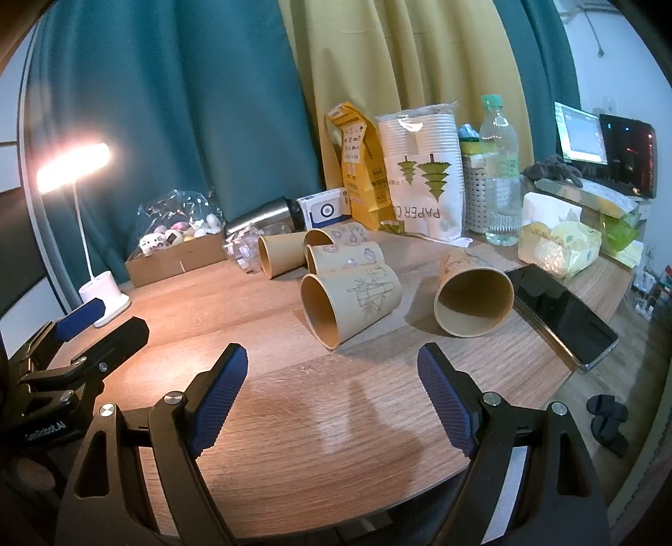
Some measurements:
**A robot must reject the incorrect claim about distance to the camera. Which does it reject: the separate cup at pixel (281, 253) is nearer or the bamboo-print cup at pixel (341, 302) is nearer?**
the separate cup is nearer

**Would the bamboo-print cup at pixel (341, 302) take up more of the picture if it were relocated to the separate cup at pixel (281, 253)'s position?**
no

